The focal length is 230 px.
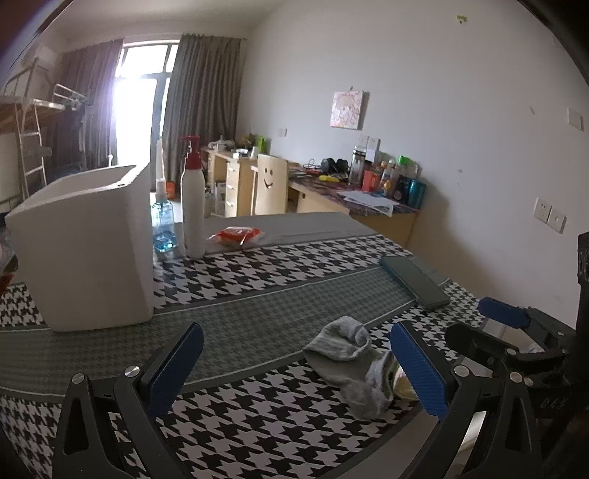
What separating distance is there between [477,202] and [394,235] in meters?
0.48

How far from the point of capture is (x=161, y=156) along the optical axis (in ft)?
9.62

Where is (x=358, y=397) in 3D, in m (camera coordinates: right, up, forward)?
(0.059, -0.133, 0.180)

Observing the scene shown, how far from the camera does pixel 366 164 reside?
121.0cm

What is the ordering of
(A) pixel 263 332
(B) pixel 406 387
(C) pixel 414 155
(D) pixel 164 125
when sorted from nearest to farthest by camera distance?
(B) pixel 406 387
(A) pixel 263 332
(C) pixel 414 155
(D) pixel 164 125

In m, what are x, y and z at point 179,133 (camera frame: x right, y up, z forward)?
(-1.813, 1.919, 2.826)

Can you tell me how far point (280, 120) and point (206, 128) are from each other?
167.7cm

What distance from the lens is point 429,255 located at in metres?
1.09

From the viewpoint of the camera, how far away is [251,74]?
253.7 cm

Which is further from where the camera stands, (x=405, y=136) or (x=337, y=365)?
(x=405, y=136)

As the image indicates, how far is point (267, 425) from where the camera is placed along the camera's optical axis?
15.5cm

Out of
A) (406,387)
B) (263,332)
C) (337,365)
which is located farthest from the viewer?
(263,332)

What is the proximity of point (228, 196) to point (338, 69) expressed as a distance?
151.6 cm

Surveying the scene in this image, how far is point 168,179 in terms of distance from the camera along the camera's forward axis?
3.02 metres

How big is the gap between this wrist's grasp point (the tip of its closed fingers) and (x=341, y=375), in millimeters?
122

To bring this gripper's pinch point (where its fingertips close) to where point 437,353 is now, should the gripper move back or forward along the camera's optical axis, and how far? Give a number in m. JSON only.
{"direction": "back", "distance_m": 0.056}

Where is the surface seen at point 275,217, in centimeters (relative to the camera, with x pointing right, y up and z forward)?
(-5.4, 10.3, 58.7)

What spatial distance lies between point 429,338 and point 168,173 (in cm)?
381.3

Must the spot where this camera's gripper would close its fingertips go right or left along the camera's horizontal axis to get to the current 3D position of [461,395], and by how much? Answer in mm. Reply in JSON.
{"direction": "right", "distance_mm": 56}

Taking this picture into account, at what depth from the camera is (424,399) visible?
0.07 metres

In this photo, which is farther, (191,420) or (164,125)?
(164,125)

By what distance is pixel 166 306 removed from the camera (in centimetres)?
25.4

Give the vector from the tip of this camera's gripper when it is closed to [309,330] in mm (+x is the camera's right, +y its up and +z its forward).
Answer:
(17, -55, 135)

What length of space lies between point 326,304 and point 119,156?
3.97 m

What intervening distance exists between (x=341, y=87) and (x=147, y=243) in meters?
1.77

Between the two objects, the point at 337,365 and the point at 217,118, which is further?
the point at 217,118

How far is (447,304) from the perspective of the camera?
1.120 feet
